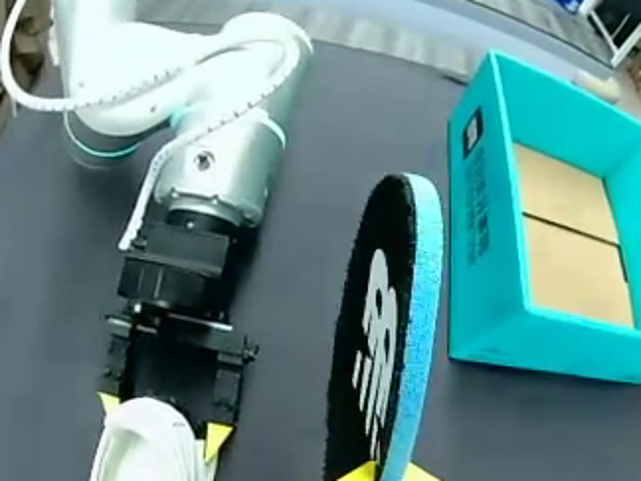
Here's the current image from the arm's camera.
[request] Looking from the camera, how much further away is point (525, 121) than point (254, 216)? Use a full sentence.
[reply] From the viewpoint, point (525, 121) is farther than point (254, 216) by approximately 20.9 cm.
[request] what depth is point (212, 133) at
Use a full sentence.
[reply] The distance between the lens and point (212, 133) is 31.6 cm.
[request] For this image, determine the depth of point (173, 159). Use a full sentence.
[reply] Relative to the camera, point (173, 159) sits at a depth of 31.6 cm.
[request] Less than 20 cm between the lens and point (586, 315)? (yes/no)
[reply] No
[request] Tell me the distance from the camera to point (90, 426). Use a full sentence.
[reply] As far as I can tell, point (90, 426) is 31.4 cm from the camera.
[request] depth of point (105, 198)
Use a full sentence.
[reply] The estimated depth of point (105, 198) from the camera is 43.7 cm.
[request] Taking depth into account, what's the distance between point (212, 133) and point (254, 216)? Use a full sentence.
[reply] The 3D distance between point (212, 133) and point (254, 216) comes to 7.6 cm.
